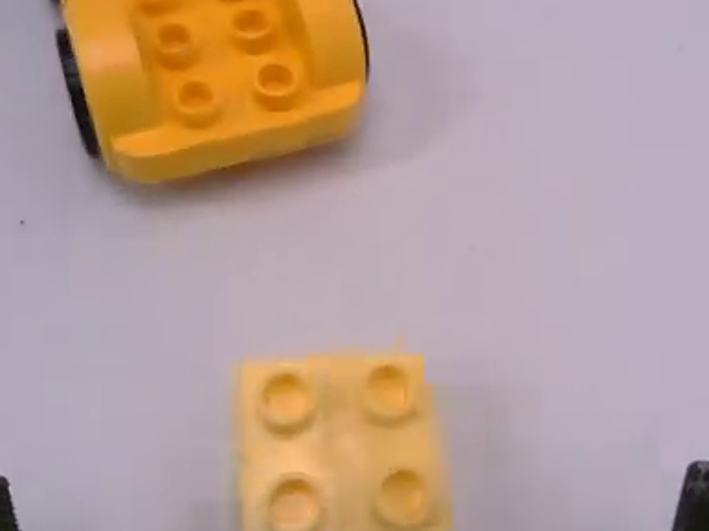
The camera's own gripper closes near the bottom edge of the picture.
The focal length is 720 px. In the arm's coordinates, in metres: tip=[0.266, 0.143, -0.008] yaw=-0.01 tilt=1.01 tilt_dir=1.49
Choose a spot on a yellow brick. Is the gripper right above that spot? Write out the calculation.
Yellow brick: at (346, 513)
Where the gripper would land: (337, 521)
Offset right in the image ≈ 0.001 m
Offset up in the image ≈ 0.001 m
Image right, in the arm's axes = (cos(yaw), sin(yaw)) = (cos(-0.01), sin(-0.01)) = (1.000, -0.010)
Image up, in the arm's axes = (-sin(yaw), cos(yaw)) = (0.010, 1.000)
Move = offset right × image right + offset up × image up = 0.001 × (1.000, -0.010) + 0.001 × (0.010, 1.000) = (0.001, 0.001) m
Goal = tip + move = (0.266, 0.143) + (0.001, 0.001) = (0.267, 0.144) m
Length of the move = √(0.001² + 0.001²) = 0.001 m
Lined up (within 0.02 m)? 0.001 < 0.02, so yes
